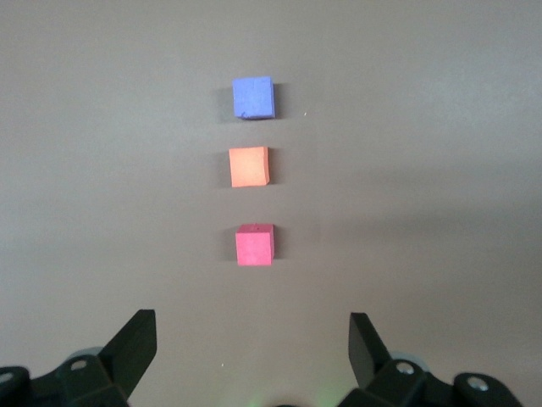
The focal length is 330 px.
[request] Could you work out the full three-part move from my fingertips to the orange block?
[reply] Left by 3.0 cm, up by 9.5 cm, forward by 38.7 cm.
[request] Is the purple-blue cube @ (253, 97) still farther away than 80 cm along the line the tool tip is pointing?
[reply] No.
[request] How much does the wrist need to advance for the fingertips to be even with the pinkish-red cube @ (255, 245)?
[reply] Approximately 40.3 cm.
